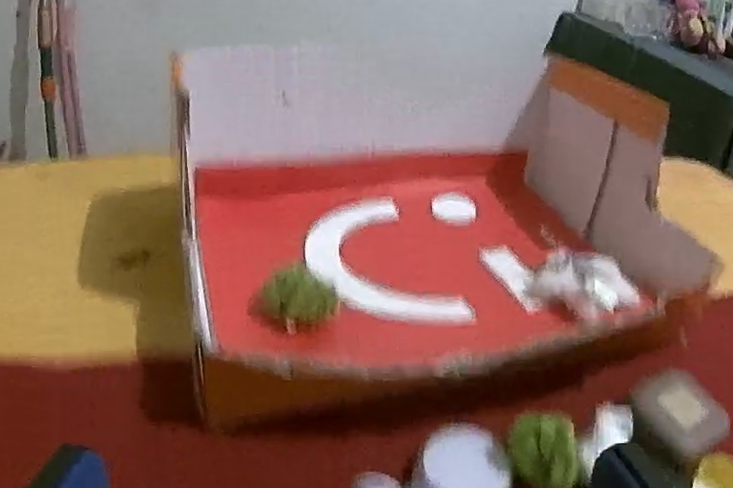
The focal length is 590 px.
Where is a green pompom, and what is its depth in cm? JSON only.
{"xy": [297, 296], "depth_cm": 28.2}
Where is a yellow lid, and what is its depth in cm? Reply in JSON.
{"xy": [721, 486], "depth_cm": 20.4}
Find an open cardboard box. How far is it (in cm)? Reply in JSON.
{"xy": [249, 383], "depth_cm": 21.7}
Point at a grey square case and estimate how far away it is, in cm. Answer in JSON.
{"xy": [681, 409], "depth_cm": 23.5}
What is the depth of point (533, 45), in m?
1.321
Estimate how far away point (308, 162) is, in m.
0.397
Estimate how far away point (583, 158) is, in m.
0.389
